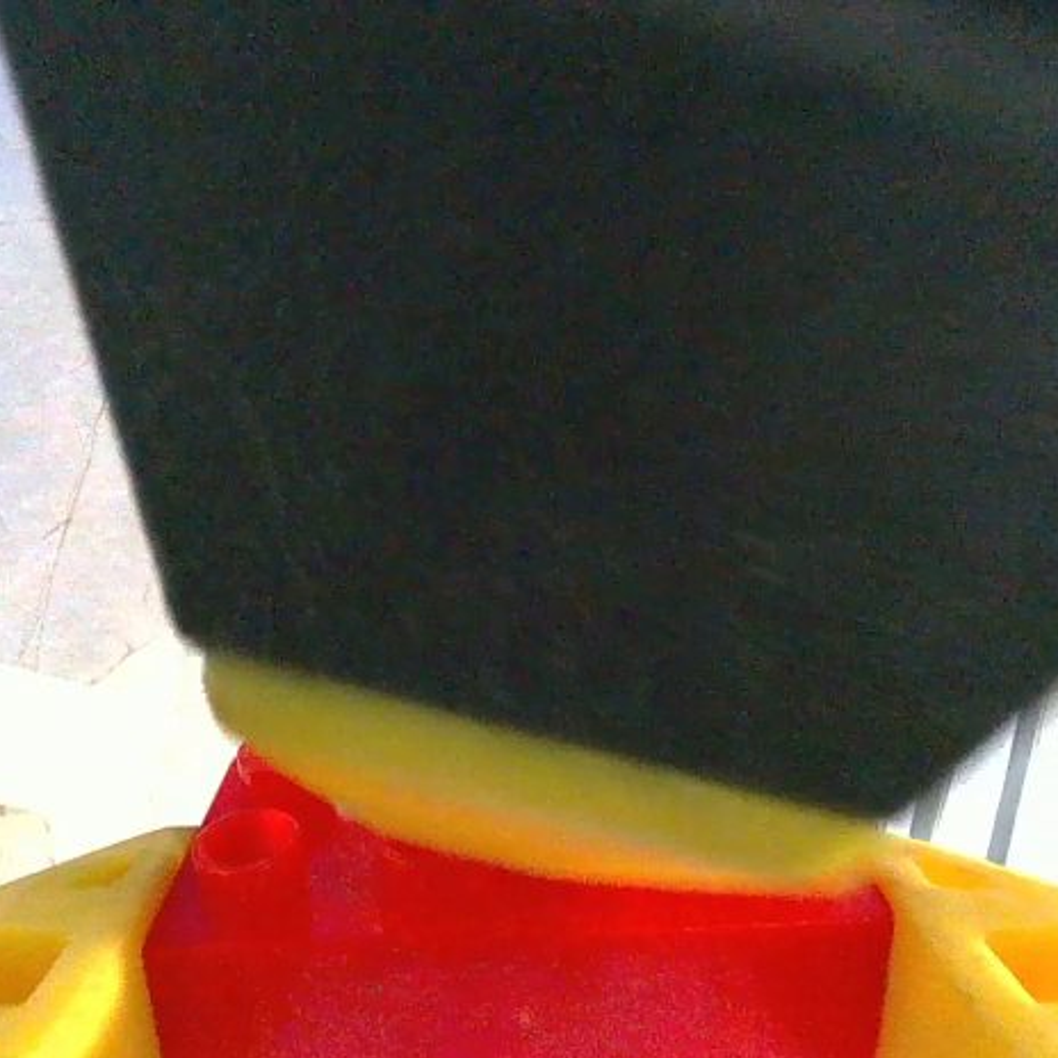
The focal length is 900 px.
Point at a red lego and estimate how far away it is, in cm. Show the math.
Pixel: (324, 956)
Edge pixels: (156, 922), (890, 922)
Size in pixels = 890 - 156 = 734 px
Actual size ~ 6.1 cm
Depth = focal length * actual size / size in pixels = 900 * 6.1 / 734 = 7.5 cm
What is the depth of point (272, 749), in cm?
4.3
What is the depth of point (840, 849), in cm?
4.3
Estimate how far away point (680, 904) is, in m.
0.075
